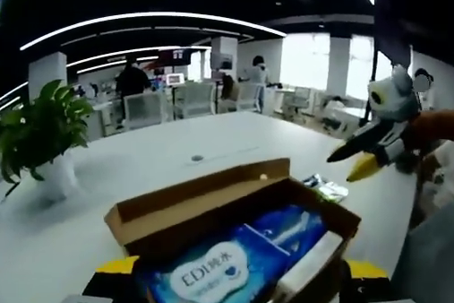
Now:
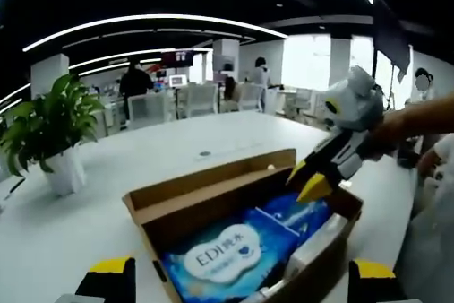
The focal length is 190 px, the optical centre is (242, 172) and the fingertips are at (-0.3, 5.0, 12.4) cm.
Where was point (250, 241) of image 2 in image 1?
[238, 261]
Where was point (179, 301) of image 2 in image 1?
out of view
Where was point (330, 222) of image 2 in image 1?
[324, 241]
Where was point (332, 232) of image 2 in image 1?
[325, 252]
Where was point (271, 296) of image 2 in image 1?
out of view
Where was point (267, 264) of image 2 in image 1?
[254, 285]
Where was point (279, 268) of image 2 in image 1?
[267, 290]
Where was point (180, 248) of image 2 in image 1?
[166, 266]
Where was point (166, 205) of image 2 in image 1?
[154, 218]
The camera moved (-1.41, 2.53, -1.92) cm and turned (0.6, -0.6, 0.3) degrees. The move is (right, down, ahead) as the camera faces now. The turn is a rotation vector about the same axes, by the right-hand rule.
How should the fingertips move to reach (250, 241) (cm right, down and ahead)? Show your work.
In image 1: (238, 261)
Lens distortion: too large to triangulate
Depth by eye ~ 25.5 cm
Right of the camera ~ 1.1 cm
Down from the camera ~ 9.6 cm
From the fingertips = (right, down, depth) - fingertips = (1.1, 9.6, 25.5) - (-0.3, 5.0, 12.4) = (1.4, 4.6, 13.1) cm
Between the fingers? no
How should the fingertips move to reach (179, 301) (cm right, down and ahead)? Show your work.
In image 1: out of view, so can't triangulate
Depth by eye ~ 13.9 cm
Right of the camera ~ -5.9 cm
Down from the camera ~ 11.9 cm
From the fingertips = (right, down, depth) - fingertips = (-5.9, 11.9, 13.9) - (-0.3, 5.0, 12.4) = (-5.6, 6.9, 1.5) cm
Between the fingers? no
